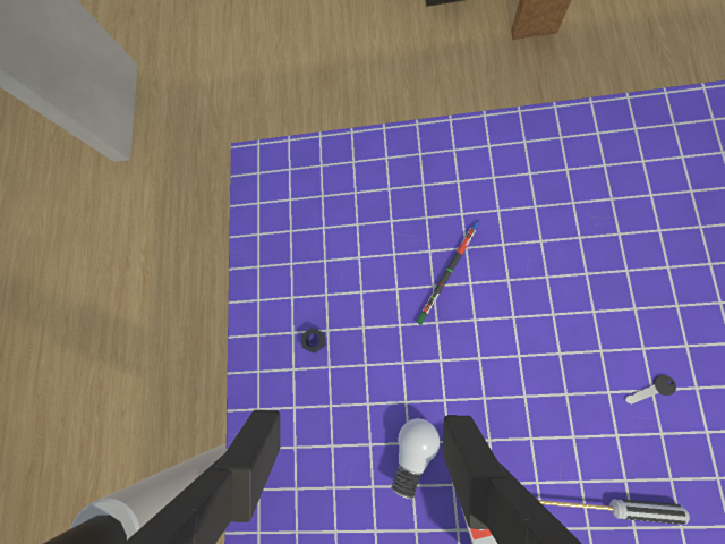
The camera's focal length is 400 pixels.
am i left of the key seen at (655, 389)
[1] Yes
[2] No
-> [1] Yes
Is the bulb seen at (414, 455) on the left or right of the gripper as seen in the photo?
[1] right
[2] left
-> [1] right
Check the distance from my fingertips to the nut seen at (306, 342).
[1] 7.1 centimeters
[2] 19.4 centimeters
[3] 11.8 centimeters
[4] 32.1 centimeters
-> [4] 32.1 centimeters
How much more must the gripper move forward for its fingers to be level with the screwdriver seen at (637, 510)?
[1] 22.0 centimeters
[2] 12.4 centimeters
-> [1] 22.0 centimeters
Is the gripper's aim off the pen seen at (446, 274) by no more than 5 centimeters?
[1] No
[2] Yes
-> [1] No
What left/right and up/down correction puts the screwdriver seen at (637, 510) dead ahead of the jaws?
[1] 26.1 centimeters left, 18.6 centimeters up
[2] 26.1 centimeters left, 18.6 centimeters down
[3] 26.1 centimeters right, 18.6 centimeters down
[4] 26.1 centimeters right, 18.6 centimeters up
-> [3] 26.1 centimeters right, 18.6 centimeters down
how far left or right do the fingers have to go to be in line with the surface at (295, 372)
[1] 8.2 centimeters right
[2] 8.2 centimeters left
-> [2] 8.2 centimeters left
